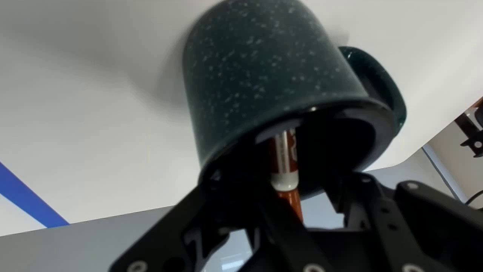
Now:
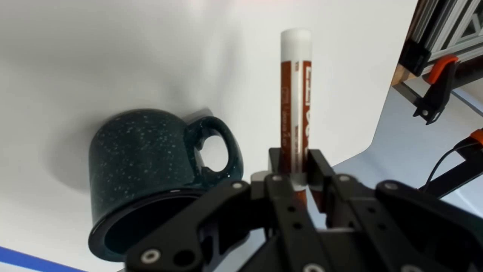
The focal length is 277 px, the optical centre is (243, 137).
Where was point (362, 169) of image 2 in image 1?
hidden
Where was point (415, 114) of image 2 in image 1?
[464, 144]
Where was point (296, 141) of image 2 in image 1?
moved
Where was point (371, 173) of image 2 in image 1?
hidden
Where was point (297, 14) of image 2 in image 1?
out of view
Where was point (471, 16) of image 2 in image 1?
out of view
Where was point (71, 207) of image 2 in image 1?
[102, 110]
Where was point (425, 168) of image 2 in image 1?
hidden
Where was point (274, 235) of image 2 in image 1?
on the gripper
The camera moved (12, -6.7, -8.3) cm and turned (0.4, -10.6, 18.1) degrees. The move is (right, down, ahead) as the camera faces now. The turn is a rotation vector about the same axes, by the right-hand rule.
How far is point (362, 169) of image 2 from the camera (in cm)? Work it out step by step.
In image 1: hidden, so can't triangulate
Depth ≈ 118.5 cm
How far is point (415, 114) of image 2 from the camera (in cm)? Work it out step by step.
In image 1: (464, 144)
Lens distortion: small
Corrected for the turn = (464, 144) rotated by (-0.4, 10.6, -18.1) degrees = (552, 56)
Disparity in x = 552 − 415 = 137 px
Pixels from centre = 552 − 243 = 309 px
Depth = (focal length × move right − pixels from centre × move ahead) ÷ disparity = (277 × 12 − 309 × (-8.3)) ÷ 137 = (3324 − (-2564.7)) ÷ 137 = 5888.7 ÷ 137 = 43.0 cm
